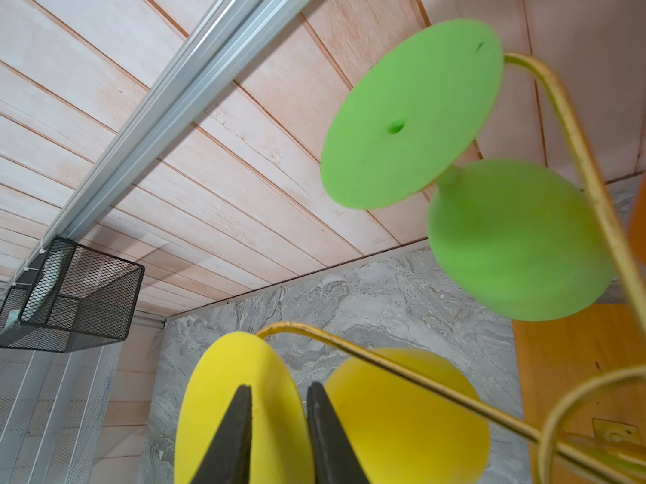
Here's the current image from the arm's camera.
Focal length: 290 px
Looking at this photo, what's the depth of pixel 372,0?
202 millimetres

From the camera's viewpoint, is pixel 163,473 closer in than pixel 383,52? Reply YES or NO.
NO

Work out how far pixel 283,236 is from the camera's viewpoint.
466 millimetres

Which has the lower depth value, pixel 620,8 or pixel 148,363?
Pixel 620,8

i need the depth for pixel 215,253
511 millimetres

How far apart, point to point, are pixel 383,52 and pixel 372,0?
37 millimetres

